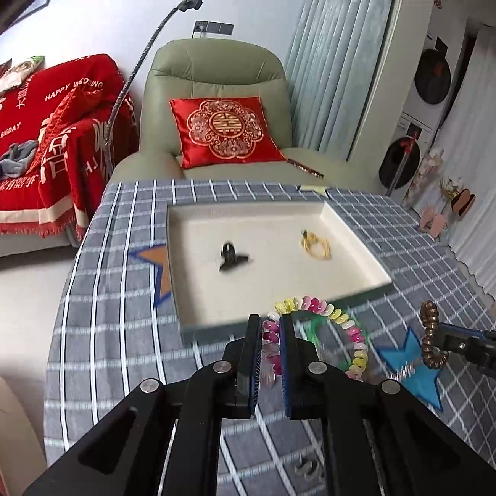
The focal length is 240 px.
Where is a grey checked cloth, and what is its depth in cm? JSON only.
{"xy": [112, 342], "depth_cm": 19.5}
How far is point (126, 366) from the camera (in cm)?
18.3
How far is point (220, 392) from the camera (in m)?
0.071
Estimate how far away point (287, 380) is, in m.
0.076
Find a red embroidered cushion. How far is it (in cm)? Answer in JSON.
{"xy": [218, 129], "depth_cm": 78.3}
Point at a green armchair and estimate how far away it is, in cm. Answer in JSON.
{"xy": [199, 68], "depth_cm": 78.6}
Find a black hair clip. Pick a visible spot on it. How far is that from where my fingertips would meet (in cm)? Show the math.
Where the fingertips would meet: pixel (271, 322), depth ~ 13.1 cm
Black hair clip: pixel (231, 259), depth ~ 29.6 cm
Forward = object depth - fingertip depth = 29.6 - 13.1 = 16.5 cm
Right of the fingertips ~ -5.0 cm
Down from the fingertips ~ -3.7 cm
Total distance = sqrt(forward**2 + right**2 + down**2) = sqrt(16.5**2 + (-5.0)**2 + (-3.7)**2) = 17.6 cm
